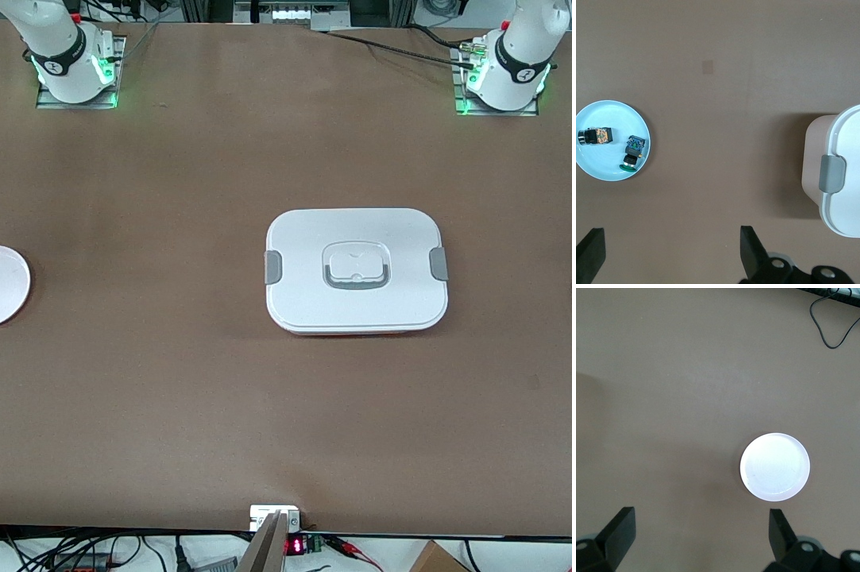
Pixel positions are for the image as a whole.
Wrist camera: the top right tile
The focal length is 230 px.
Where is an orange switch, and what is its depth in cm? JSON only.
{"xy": [595, 136], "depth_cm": 50.6}
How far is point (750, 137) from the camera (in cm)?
52.7
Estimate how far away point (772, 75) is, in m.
0.505
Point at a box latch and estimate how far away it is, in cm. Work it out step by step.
Position in the image: (832, 174)
Opposite edges: (830, 194), (834, 155)
Span in pixels = sqrt((834 - 830)^2 + (194 - 155)^2) = 39 px
Real span ≈ 6.5 cm
Distance from the camera = focal length * real span / span in pixels = 230 * 6.5 / 39 = 38.3 cm
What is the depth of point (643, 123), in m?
0.514
